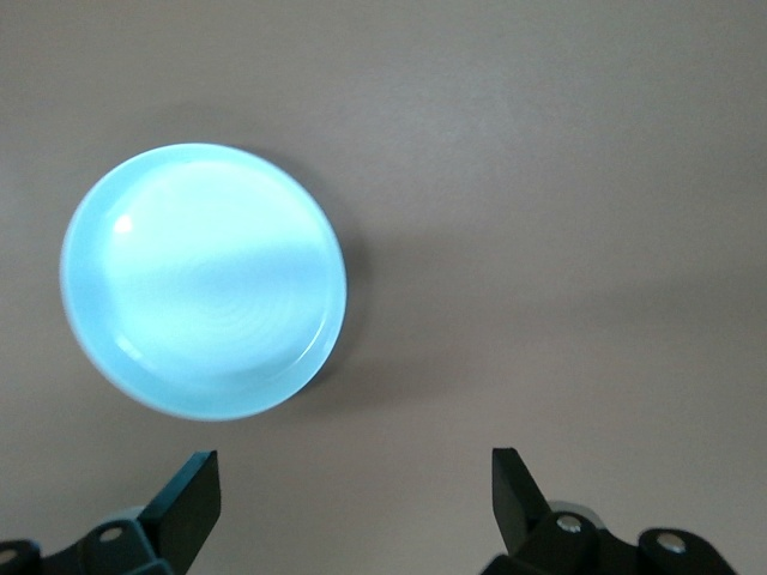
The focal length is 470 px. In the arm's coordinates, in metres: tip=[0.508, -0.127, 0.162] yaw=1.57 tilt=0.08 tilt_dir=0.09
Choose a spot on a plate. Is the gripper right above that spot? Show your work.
Plate: pixel (204, 283)
Going straight down, the gripper lands at: (366, 327)
Error right in the image ≈ -0.111 m
Error up in the image ≈ 0.034 m
Image right, in the arm's axes = (cos(yaw), sin(yaw)) = (cos(1.57), sin(1.57)) = (0.001, 1.000)
Image up, in the arm's axes = (-sin(yaw), cos(yaw)) = (-1.000, 0.001)
Move = error right · image right + error up · image up = -0.111 · (0.001, 1.000) + 0.034 · (-1.000, 0.001) = (-0.034, -0.111) m
New position = tip + move = (0.508, -0.127) + (-0.034, -0.111) = (0.474, -0.238) m
Distance to move = √((-0.034)² + (-0.111)²) = 0.116 m
Lined up (within 0.02 m)? 0.116 ≥ 0.02, so no
